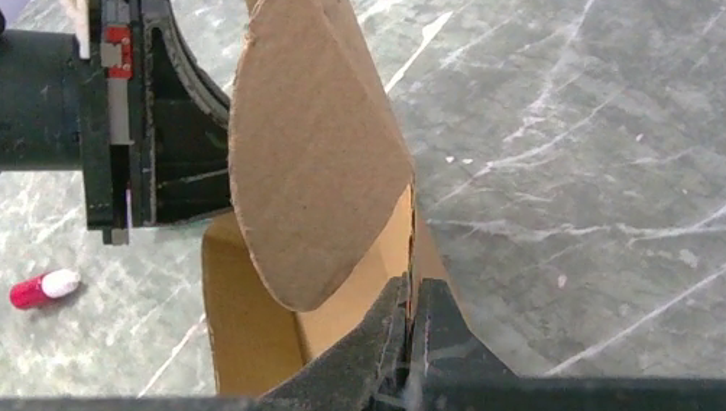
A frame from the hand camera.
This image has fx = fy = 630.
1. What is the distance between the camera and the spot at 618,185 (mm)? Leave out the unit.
274
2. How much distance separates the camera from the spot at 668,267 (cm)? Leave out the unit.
25
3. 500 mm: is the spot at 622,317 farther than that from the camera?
no
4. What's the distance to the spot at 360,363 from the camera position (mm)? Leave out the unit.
92
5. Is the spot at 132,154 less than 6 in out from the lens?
no
